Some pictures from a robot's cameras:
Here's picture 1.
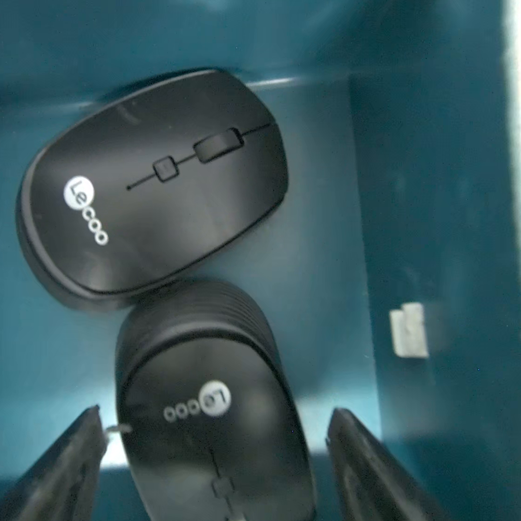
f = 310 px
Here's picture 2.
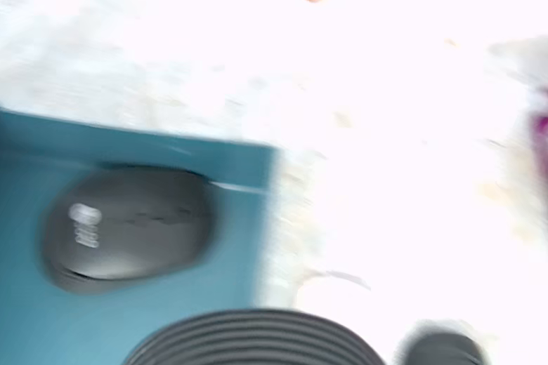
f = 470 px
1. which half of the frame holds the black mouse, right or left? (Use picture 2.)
Left
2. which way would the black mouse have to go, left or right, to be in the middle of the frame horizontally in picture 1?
Right
